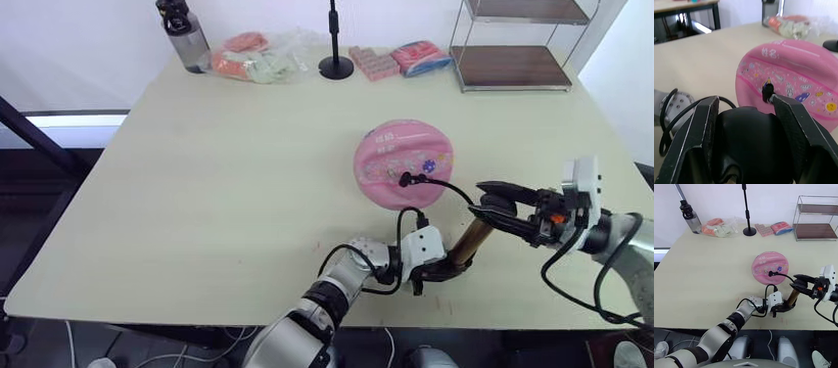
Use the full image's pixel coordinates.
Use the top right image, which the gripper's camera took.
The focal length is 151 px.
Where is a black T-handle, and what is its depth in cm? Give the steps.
Pixel: (748, 142)
Opposite edges: (714, 145), (788, 145)
Size in the image = 788 − 714 = 74 px
Real size ≈ 3.4 cm
Depth = focal length × real size ÷ size in the image = 151 × 3.4 ÷ 74 = 6.9 cm
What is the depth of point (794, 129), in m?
0.064
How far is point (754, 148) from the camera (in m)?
0.064
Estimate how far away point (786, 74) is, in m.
0.227
